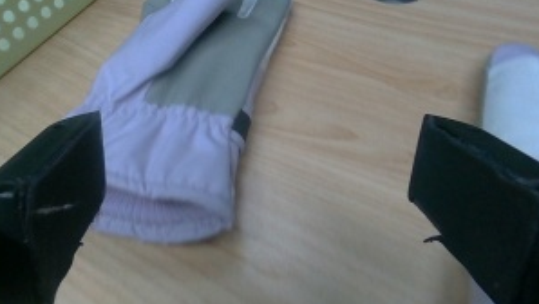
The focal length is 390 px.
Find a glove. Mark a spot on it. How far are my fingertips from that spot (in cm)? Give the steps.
Where the fingertips would meet: at (249, 140), depth ≈ 11.2 cm
Glove: at (178, 80), depth ≈ 23.3 cm
Forward = object depth − fingertip depth = 23.3 − 11.2 = 12.1 cm
Right of the fingertips ≈ -3.2 cm
Down from the fingertips ≈ -2.8 cm
Distance = √(forward² + right² + down²) = √(12.1² + (-3.2)² + (-2.8)²) = 12.8 cm
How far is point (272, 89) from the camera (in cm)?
26.2
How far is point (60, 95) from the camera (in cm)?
28.0
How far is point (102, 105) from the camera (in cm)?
22.5
